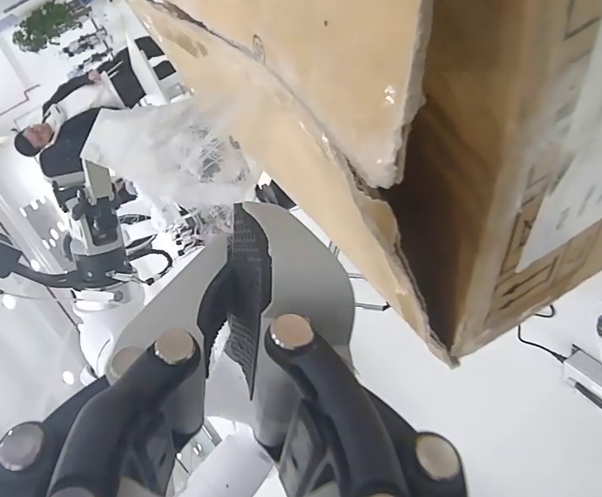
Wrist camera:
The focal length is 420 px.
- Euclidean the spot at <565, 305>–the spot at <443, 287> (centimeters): 138.7
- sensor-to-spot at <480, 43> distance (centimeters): 8.3
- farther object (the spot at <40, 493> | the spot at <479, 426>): spot at <479, 426>
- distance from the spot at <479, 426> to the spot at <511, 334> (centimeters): 85.4
